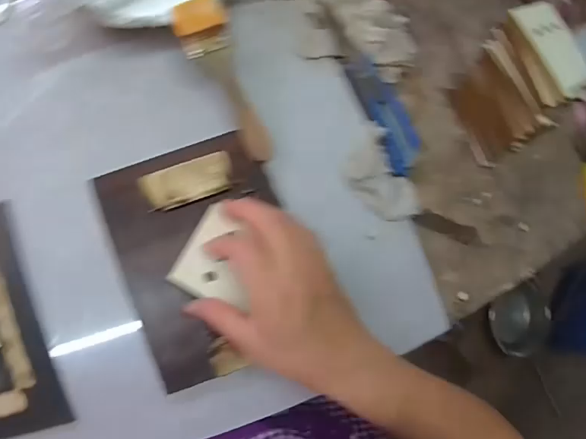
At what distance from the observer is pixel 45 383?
0.322m

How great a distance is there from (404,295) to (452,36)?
0.317 m

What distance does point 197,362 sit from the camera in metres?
0.349

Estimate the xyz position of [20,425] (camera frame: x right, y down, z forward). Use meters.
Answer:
(-0.210, 0.175, 0.306)

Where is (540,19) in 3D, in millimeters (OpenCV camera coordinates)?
(241, -174, 364)

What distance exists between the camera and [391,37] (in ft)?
1.524

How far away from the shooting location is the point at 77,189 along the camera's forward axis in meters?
0.359

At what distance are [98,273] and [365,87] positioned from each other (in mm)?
306

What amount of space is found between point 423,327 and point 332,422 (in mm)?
137

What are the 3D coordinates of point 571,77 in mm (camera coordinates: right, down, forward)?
(260, -117, 356)

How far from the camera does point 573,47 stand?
36.7 cm

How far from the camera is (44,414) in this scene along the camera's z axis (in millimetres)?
314

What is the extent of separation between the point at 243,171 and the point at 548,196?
369mm

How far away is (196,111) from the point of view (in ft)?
1.311

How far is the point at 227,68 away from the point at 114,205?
0.152m

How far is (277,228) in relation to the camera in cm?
33.1

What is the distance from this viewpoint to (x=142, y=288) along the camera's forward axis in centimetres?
35.2
